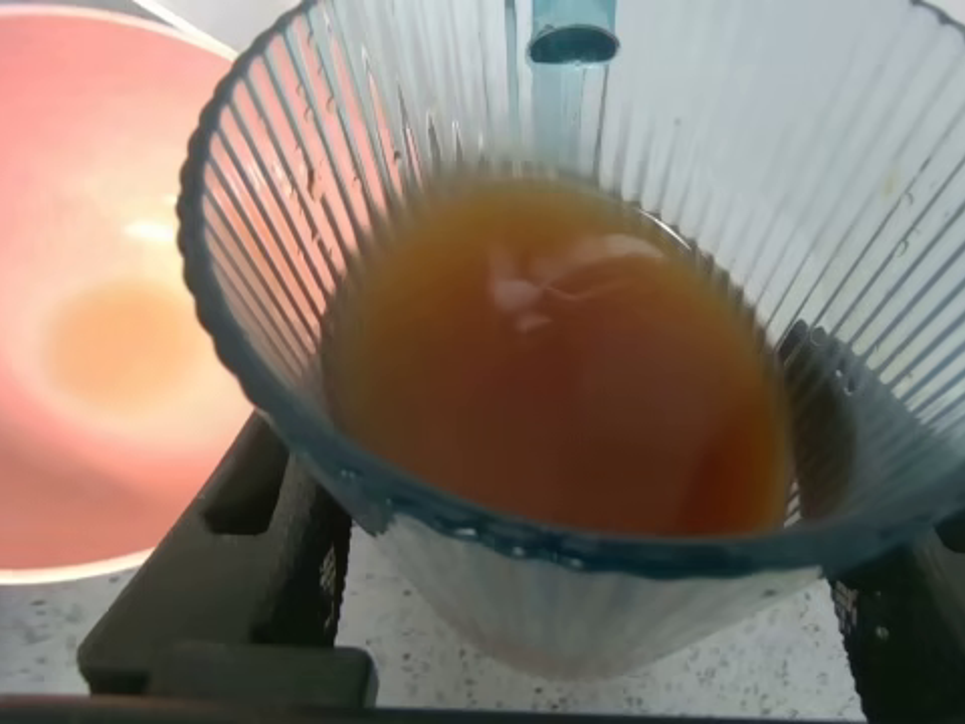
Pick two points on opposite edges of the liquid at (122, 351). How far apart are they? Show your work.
Physical span ≈ 4.4 cm
Endpoints: (96, 286), (146, 409)
Span in pixels = √((146 - 96)² + (409 - 286)²) = 133 px
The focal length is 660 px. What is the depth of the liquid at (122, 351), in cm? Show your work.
Depth = focal length · physical span / span in pixels = 660 · 4.4 / 133 = 21.8 cm
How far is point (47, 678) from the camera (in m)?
0.186
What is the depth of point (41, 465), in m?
0.183
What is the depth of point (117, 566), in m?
0.139
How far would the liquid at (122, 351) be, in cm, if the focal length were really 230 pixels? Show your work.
Depth = focal length · physical span / span in pixels = 230 · 4.4 / 133 = 7.6 cm
